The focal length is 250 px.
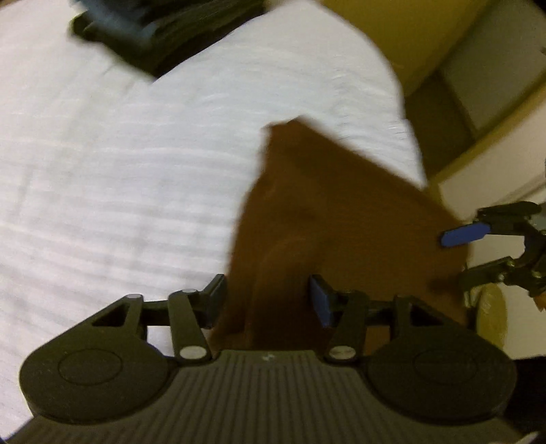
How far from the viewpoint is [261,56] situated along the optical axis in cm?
31.7

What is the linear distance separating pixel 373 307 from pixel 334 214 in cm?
15.3

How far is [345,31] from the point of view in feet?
1.415

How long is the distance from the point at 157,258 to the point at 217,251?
0.053m

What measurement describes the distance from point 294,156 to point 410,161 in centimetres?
18.0

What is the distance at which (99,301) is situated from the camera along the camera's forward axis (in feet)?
0.567

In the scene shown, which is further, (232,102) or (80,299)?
(232,102)

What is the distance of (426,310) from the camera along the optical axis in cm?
7.9

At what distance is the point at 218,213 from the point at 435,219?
254mm

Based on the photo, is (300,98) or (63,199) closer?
(63,199)

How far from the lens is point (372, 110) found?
1.092 ft

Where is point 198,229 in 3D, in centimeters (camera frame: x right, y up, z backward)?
(-6.7, -0.3, -21.7)

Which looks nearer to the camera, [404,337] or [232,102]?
[404,337]

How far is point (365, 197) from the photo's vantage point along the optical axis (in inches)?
10.12

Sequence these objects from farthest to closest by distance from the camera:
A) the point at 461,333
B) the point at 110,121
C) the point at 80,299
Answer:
the point at 110,121
the point at 80,299
the point at 461,333

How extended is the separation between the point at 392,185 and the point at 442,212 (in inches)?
3.42

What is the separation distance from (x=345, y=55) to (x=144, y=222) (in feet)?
1.422

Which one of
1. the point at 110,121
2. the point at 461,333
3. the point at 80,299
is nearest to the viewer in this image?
the point at 461,333

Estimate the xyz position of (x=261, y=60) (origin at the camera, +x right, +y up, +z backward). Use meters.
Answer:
(-0.019, 0.240, -0.314)

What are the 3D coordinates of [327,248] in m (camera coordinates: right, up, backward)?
(0.047, -0.021, -0.223)

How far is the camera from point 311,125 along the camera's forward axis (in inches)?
11.26

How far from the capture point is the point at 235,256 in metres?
0.211

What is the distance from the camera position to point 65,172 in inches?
7.79
